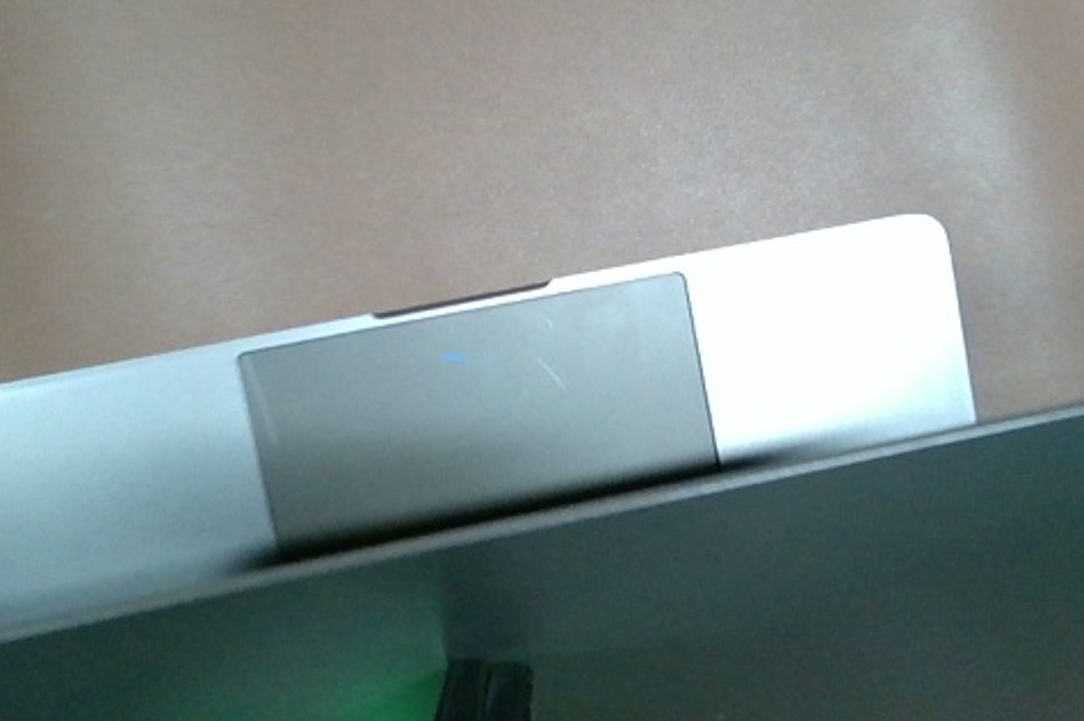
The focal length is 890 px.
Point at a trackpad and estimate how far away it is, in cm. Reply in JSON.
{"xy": [471, 409], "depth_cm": 26.7}
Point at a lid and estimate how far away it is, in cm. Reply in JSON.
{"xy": [767, 626], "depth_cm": 17.1}
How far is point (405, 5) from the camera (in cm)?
26.6
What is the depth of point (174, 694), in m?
0.154
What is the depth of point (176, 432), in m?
0.259
